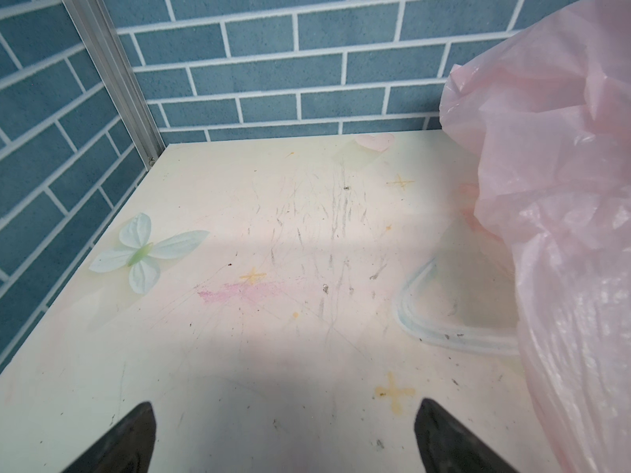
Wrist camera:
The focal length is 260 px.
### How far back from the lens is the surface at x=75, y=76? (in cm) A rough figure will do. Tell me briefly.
The distance from the camera to the surface at x=75, y=76 is 32cm.

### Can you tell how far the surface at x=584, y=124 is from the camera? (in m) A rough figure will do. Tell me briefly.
The camera sees the surface at x=584, y=124 at a depth of 0.17m.

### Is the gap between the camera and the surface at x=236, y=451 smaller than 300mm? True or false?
True

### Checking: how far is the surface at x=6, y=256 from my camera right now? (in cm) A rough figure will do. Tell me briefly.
Looking through the camera, the surface at x=6, y=256 is about 23cm away.

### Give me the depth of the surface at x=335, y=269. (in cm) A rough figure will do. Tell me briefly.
Seen from the camera, the surface at x=335, y=269 lies at a depth of 24cm.

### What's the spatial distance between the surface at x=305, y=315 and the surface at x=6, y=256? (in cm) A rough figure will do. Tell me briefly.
The distance of the surface at x=305, y=315 from the surface at x=6, y=256 is about 31cm.

